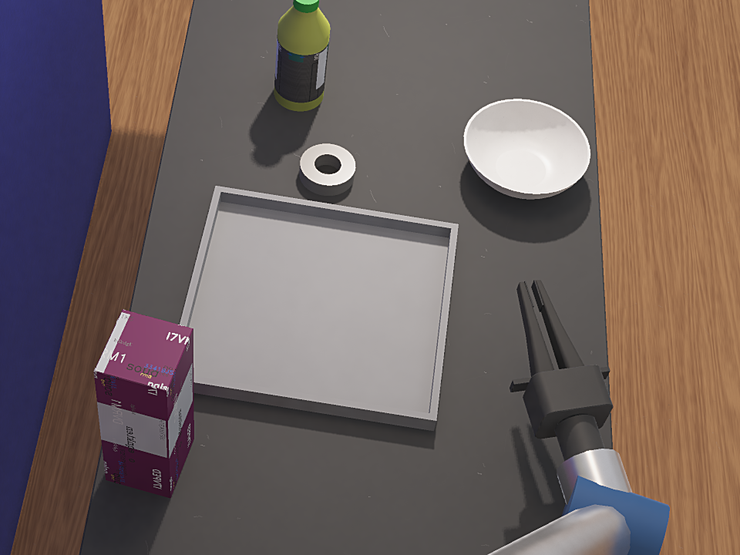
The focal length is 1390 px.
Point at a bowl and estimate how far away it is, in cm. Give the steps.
Position in the image: (526, 148)
Edge pixels: (470, 121), (581, 176)
Apparent size = √((581 - 470)² + (176 - 121)²) = 124 px
Actual size ≈ 14.9 cm
Distance = focal length · actual size / apparent size = 1390 · 14.9 / 124 = 167.0 cm
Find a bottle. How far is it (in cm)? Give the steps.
Position in the image: (301, 56)
Edge pixels: (276, 53), (326, 56)
Apparent size = √((326 - 276)² + (56 - 53)²) = 50 px
Actual size ≈ 6.1 cm
Distance = focal length · actual size / apparent size = 1390 · 6.1 / 50 = 169.6 cm
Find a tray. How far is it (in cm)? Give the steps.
Position in the image: (321, 307)
Edge pixels: (189, 286), (446, 327)
Apparent size = √((446 - 189)² + (327 - 286)²) = 260 px
Actual size ≈ 28.3 cm
Distance = focal length · actual size / apparent size = 1390 · 28.3 / 260 = 151.3 cm
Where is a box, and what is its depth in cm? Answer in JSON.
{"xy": [146, 402], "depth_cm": 124.6}
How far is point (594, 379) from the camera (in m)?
1.359
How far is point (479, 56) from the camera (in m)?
1.804
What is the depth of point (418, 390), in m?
1.480
